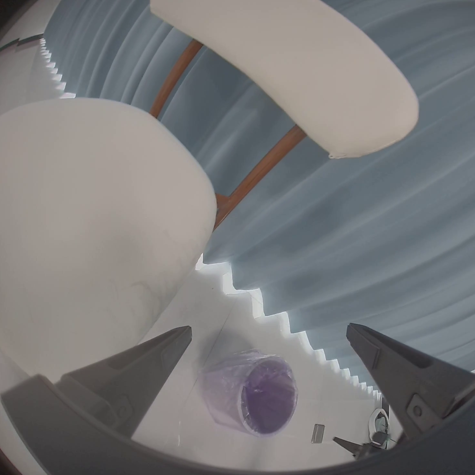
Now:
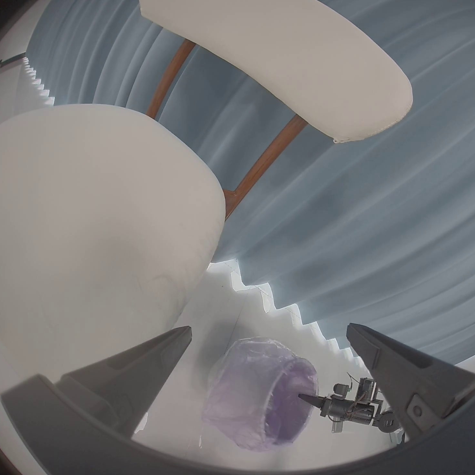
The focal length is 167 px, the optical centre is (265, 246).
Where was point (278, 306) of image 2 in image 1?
[267, 313]
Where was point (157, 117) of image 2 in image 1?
[160, 117]
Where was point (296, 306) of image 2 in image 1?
[285, 314]
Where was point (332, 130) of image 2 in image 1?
[329, 144]
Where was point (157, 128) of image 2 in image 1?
[158, 128]
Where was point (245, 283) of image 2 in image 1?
[235, 287]
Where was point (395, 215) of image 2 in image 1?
[392, 232]
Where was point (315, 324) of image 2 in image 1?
[304, 333]
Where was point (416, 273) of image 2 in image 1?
[409, 291]
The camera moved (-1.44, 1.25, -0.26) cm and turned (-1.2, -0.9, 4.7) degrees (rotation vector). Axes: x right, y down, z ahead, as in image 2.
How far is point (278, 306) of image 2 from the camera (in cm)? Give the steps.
Match in image 1: (267, 313)
Lens distortion: small
Corrected for the turn = (267, 313) rotated by (1.2, 0.9, -4.7) degrees = (275, 309)
Disparity in x = 275 - 278 = -3 px, too small to triangulate
Estimated depth ~ 85.3 cm
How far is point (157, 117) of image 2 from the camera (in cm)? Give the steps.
Match in image 1: (160, 117)
Lens distortion: too large to triangulate
Estimated depth ~ 32.8 cm
